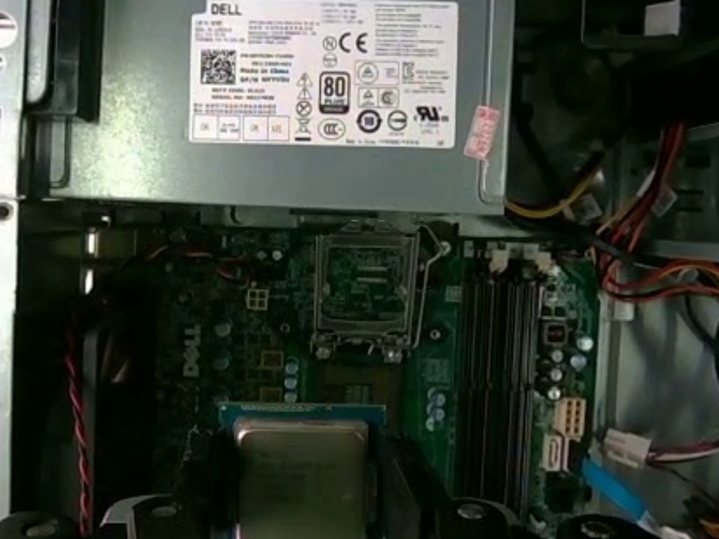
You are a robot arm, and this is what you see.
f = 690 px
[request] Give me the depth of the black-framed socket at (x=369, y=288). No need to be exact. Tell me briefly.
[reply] The estimated depth of the black-framed socket at (x=369, y=288) from the camera is 35 cm.
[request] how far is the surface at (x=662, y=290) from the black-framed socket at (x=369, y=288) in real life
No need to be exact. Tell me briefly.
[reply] Straight-line distance, the black-framed socket at (x=369, y=288) to the surface at (x=662, y=290): 14 cm.
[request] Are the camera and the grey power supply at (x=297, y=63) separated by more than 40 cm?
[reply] nope
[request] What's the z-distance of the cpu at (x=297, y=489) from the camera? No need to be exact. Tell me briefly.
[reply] Relative to the camera, the cpu at (x=297, y=489) sits at a depth of 16 cm.
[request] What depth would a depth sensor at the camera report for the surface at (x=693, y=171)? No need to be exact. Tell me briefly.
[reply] Seen from the camera, the surface at (x=693, y=171) lies at a depth of 37 cm.
